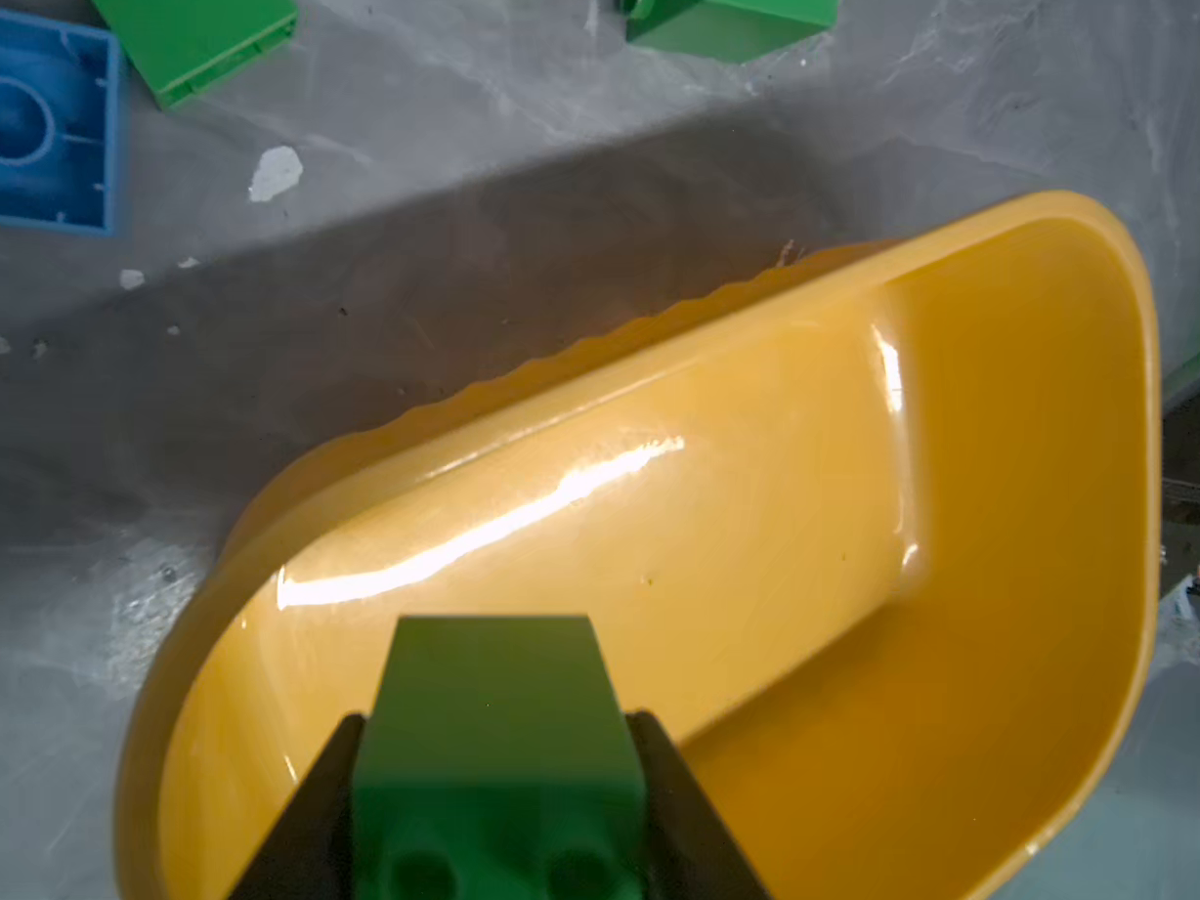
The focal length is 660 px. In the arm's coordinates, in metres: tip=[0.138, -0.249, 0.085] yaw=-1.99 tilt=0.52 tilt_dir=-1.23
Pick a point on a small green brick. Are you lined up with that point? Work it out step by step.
Small green brick: at (497, 777)
Spot straight below the gripper: (387, 567)
Error right in the image ≈ -0.011 m, after correcting for the viewing angle (in raw pixels, the point is right of the landing spot)
Error up in the image ≈ 0.018 m, after correcting for the viewing angle (in raw pixels, the point is below the landing spot)
Image right, in the arm's axes = (cos(yaw), sin(yaw)) = (cos(-1.99), sin(-1.99)) = (-0.407, -0.913)
Image up, in the arm's axes = (-sin(yaw), cos(yaw)) = (0.913, -0.407)
Move = error right × image right + error up × image up = -0.011 × (-0.407, -0.913) + 0.018 × (0.913, -0.407) = (0.021, 0.003) m
New position = tip + move = (0.138, -0.249) + (0.021, 0.003) = (0.159, -0.246) m
Distance to move = √(0.021² + 0.003²) = 0.021 m
Lined up (within 0.02 m)? 0.021 ≥ 0.02, so no
